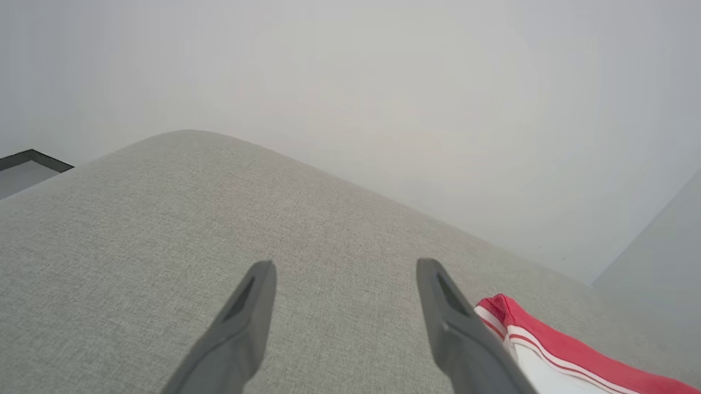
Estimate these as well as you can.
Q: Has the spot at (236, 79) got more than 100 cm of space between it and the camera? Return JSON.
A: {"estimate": false}
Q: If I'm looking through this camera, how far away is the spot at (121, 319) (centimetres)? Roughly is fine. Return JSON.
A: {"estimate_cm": 21}
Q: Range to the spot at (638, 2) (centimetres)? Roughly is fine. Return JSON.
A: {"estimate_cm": 59}
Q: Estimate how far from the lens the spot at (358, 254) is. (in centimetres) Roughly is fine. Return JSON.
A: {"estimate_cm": 35}
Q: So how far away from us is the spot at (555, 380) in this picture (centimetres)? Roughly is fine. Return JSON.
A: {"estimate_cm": 26}
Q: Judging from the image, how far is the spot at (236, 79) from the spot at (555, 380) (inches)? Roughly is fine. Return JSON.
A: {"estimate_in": 29}
